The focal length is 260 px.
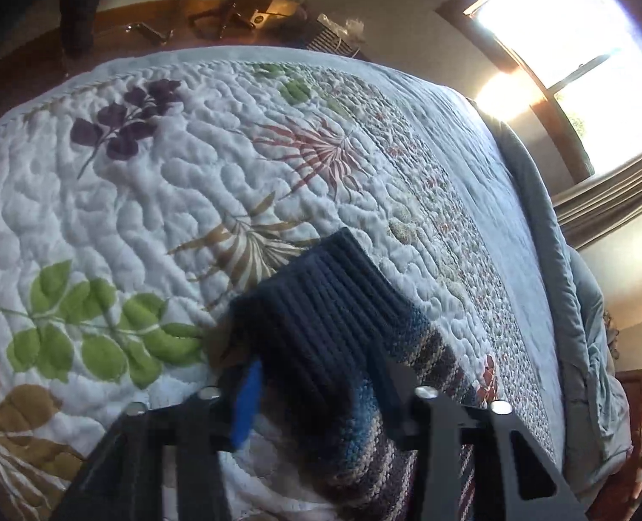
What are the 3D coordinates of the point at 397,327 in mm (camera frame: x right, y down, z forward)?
(48, 41, 154)

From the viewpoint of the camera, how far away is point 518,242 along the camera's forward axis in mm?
549

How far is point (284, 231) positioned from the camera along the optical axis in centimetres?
14.6

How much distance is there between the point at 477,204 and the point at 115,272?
52.4cm

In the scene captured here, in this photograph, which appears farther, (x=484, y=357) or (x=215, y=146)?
(x=484, y=357)

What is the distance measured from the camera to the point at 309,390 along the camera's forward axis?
0.110 meters

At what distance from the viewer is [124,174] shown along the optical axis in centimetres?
10.4

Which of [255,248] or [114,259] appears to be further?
[255,248]

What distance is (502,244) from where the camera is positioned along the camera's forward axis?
0.450 meters

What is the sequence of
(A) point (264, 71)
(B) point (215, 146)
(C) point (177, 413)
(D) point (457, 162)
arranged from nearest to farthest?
1. (C) point (177, 413)
2. (B) point (215, 146)
3. (A) point (264, 71)
4. (D) point (457, 162)

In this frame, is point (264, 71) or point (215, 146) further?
point (264, 71)

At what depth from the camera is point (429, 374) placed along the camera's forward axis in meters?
0.156

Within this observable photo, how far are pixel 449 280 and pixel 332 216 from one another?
0.465 feet

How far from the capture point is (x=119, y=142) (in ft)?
0.351

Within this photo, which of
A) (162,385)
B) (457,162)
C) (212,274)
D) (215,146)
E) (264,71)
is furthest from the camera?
(457,162)

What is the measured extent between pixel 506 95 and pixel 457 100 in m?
0.835

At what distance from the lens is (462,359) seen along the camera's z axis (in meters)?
0.204

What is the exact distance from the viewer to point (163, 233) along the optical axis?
108 millimetres

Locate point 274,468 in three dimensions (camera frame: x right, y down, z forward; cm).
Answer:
(-2.1, 9.5, 9.0)

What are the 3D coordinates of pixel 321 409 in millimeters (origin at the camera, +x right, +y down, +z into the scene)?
(0, 70, 109)

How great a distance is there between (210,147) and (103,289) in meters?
0.103

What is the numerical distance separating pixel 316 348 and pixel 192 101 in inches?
7.24

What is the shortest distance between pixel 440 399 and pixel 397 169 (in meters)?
0.236
